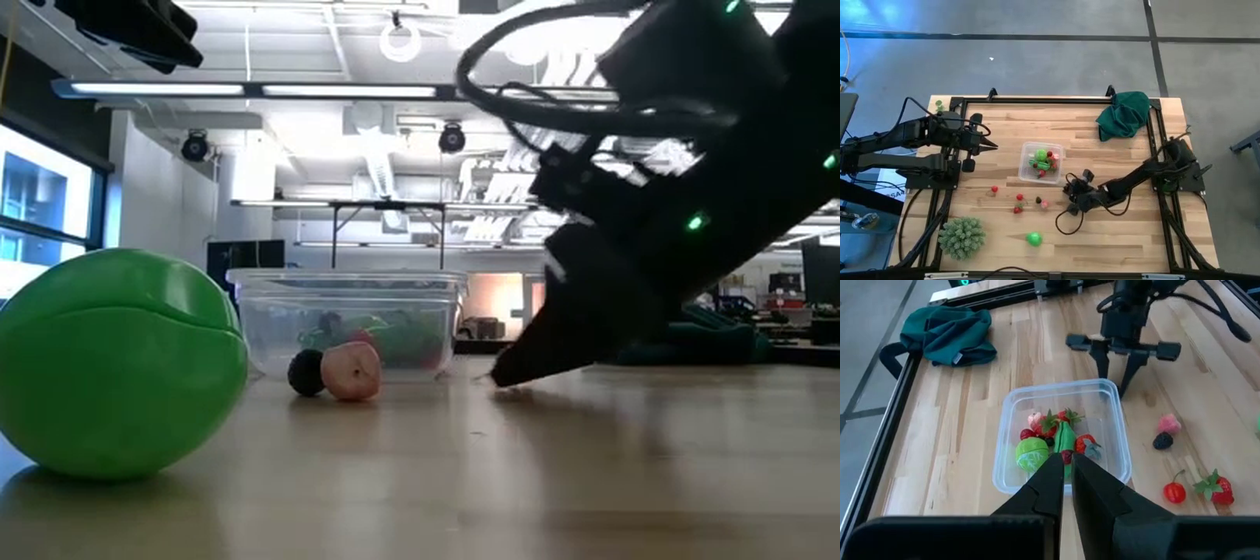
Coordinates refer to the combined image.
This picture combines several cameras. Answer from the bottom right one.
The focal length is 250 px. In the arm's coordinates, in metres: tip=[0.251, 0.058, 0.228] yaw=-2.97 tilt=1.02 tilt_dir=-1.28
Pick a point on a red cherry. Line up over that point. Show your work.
Red cherry: at (1173, 491)
Spot straight below the gripper: (1097, 558)
Error right in the image: about 0.103 m
Error up in the image: about 0.069 m
Image right, in the arm's axes = (cos(yaw), sin(yaw)) = (cos(-2.97), sin(-2.97)) = (-0.985, -0.171)
Image up, in the arm's axes = (-sin(yaw), cos(yaw)) = (0.171, -0.985)
Move = error right * image right + error up * image up = 0.103 * (-0.985, -0.171) + 0.069 * (0.171, -0.985) = (-0.090, -0.086) m
Goal = tip + move = (0.251, 0.058) + (-0.090, -0.086) = (0.161, -0.028) m
Length of the move = sqrt((-0.090)^2 + (-0.086)^2) = 0.124 m
Lined up to begin with (within 0.02 m)? 0.124 >= 0.02, so no
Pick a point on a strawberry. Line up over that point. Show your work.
Strawberry: at (1218, 489)
Spot straight below the gripper: (1097, 558)
Error right in the image: about 0.153 m
Error up in the image: about 0.067 m
Image right, in the arm's axes = (cos(yaw), sin(yaw)) = (cos(-2.97), sin(-2.97)) = (-0.985, -0.171)
Image up, in the arm's axes = (-sin(yaw), cos(yaw)) = (0.171, -0.985)
Move = error right * image right + error up * image up = 0.153 * (-0.985, -0.171) + 0.067 * (0.171, -0.985) = (-0.139, -0.092) m
Goal = tip + move = (0.251, 0.058) + (-0.139, -0.092) = (0.112, -0.034) m
Length of the move = sqrt((-0.139)^2 + (-0.092)^2) = 0.167 m
Lined up to begin with (within 0.02 m)? 0.167 >= 0.02, so no
